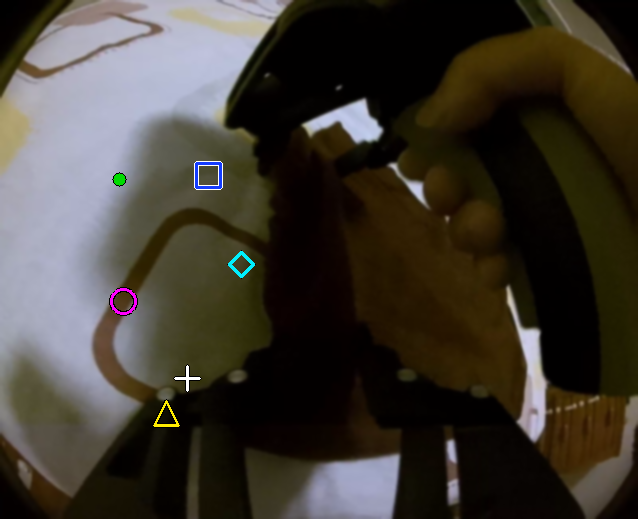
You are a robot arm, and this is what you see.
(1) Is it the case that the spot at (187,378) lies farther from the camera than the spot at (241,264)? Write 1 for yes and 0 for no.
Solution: 0
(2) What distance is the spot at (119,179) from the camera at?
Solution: 97 mm
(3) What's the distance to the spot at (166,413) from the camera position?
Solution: 56 mm
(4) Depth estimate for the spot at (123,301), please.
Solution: 83 mm
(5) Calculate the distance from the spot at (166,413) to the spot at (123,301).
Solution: 57 mm
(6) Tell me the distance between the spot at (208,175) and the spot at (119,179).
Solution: 58 mm
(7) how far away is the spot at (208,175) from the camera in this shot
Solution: 134 mm
